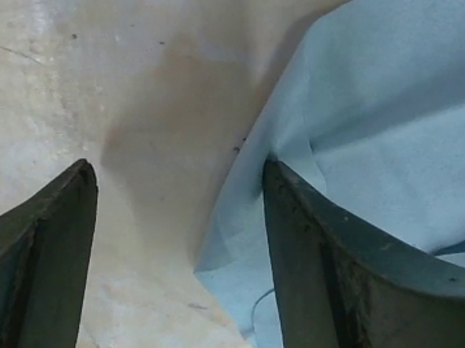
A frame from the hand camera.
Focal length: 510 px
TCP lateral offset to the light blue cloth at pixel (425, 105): Right by 67 millimetres.
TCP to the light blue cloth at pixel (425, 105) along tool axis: 10 millimetres.
